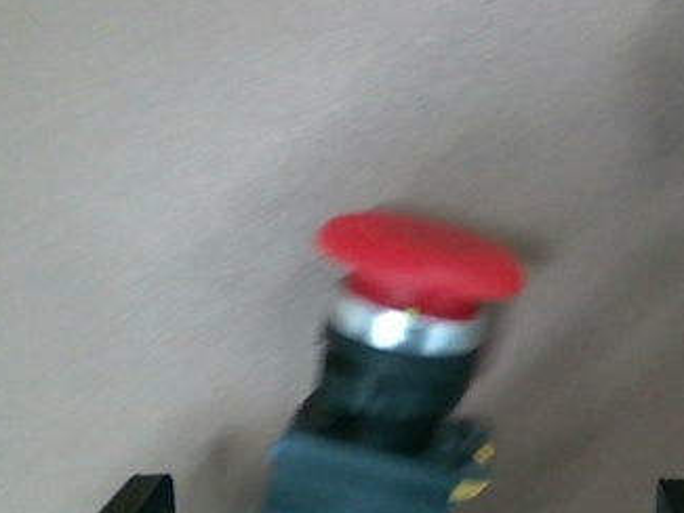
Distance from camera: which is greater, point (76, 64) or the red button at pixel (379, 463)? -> The more distant is point (76, 64).
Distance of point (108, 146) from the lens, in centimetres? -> 17.8 cm, roughly.
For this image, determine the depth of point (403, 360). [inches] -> Maybe 5.6 in.
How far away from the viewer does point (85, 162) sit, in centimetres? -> Around 17.9 cm.
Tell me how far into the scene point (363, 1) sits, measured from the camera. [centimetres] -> It's 16.6 cm away.
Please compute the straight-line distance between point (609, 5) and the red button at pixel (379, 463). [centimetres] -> roughly 10.1 cm
